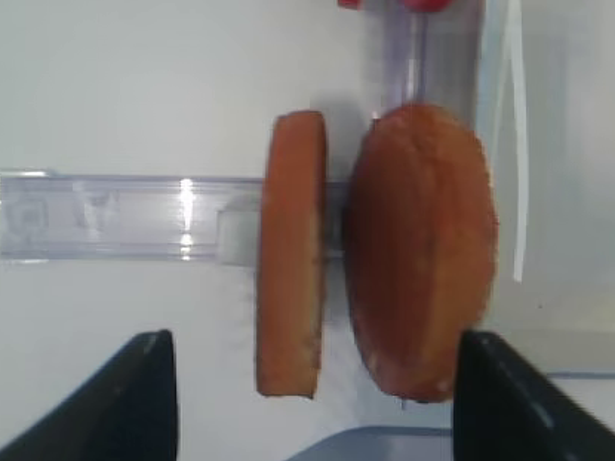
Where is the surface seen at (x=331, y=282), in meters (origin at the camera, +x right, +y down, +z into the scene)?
(0.010, 0.021, 0.301)

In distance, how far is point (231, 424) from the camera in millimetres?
314

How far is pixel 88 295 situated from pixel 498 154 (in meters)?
0.177

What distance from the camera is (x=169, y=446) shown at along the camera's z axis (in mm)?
113

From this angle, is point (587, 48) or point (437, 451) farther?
point (437, 451)

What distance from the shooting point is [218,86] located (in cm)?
28.6

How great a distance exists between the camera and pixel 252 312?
30.3cm

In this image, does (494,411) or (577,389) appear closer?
(494,411)

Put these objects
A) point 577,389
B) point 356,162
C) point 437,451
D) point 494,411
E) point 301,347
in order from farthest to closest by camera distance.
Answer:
point 437,451 → point 577,389 → point 356,162 → point 301,347 → point 494,411

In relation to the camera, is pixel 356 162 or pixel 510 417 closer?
pixel 510 417

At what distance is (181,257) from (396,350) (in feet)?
0.371

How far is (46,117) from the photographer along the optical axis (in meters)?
0.290

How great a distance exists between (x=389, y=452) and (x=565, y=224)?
305 mm

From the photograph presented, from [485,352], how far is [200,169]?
199 millimetres

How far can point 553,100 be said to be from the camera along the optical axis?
0.282 m

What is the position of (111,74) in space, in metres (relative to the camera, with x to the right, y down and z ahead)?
(-0.078, -0.062, 0.286)

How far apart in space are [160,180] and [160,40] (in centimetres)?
5.5

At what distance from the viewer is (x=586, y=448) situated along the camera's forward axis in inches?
3.31

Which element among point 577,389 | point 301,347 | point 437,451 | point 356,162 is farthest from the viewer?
point 437,451

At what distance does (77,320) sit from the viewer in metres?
0.306

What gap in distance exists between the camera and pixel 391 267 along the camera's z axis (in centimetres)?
22.5

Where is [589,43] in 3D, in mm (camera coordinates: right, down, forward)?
(108, -72, 277)
